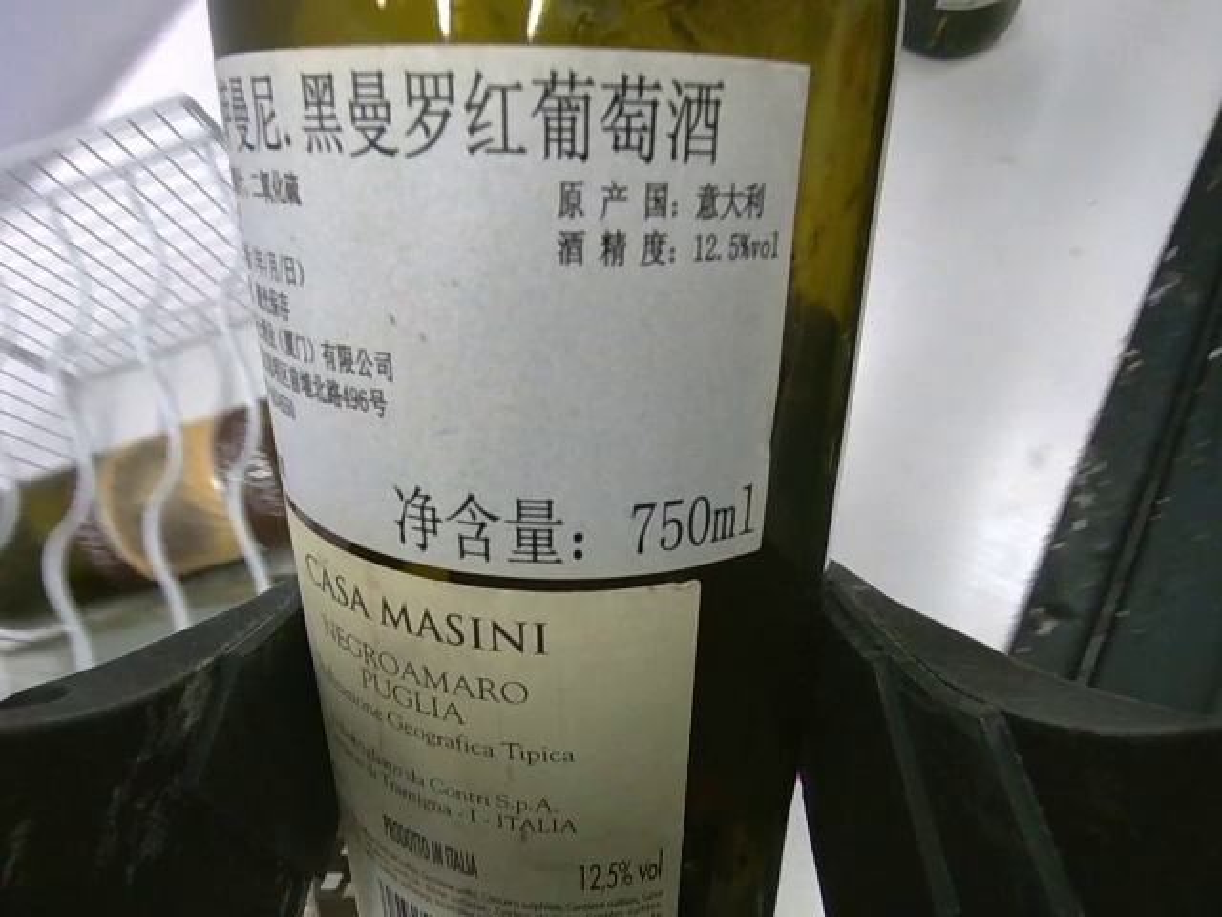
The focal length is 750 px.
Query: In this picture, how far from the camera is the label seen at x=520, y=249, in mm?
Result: The label seen at x=520, y=249 sits about 60 mm away.
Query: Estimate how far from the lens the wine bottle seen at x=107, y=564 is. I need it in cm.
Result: Estimated at 34.0 cm.
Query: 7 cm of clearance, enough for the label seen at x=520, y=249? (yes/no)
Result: yes
